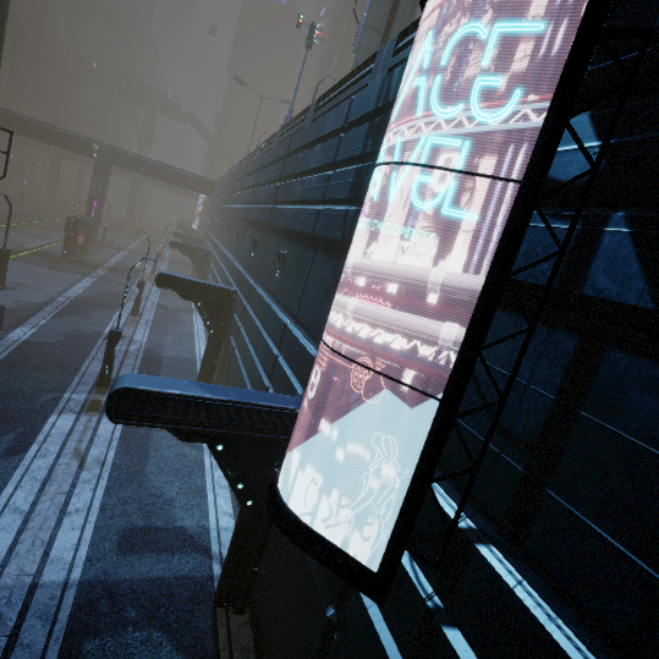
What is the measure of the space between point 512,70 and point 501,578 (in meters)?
5.39

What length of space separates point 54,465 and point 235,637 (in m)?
7.09

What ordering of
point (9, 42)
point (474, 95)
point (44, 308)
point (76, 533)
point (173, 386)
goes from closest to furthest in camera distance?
1. point (474, 95)
2. point (173, 386)
3. point (76, 533)
4. point (44, 308)
5. point (9, 42)

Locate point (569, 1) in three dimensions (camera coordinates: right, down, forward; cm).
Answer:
(251, -345, 398)

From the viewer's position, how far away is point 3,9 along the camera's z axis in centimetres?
1369

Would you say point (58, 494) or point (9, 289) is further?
point (9, 289)

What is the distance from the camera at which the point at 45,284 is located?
27.2m

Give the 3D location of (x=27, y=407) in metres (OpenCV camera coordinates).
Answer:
(-10.31, 2.63, 13.40)

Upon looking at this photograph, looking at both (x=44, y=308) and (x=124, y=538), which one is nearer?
(x=124, y=538)

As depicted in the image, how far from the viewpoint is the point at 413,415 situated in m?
5.33

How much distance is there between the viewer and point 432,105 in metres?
6.02

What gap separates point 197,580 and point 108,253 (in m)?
45.9

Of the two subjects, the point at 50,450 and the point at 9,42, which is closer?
the point at 50,450

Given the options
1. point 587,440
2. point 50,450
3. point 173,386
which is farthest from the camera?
point 50,450

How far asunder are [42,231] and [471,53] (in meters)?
64.1

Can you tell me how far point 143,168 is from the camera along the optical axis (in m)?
45.6

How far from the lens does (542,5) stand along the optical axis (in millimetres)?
4309

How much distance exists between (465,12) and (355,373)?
6.50 meters

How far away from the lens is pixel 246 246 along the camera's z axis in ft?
66.6

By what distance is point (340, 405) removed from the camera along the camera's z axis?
269 inches

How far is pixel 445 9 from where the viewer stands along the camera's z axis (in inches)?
284

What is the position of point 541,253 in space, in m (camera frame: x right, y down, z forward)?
(2.02, -0.74, 3.73)

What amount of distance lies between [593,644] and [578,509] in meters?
0.89
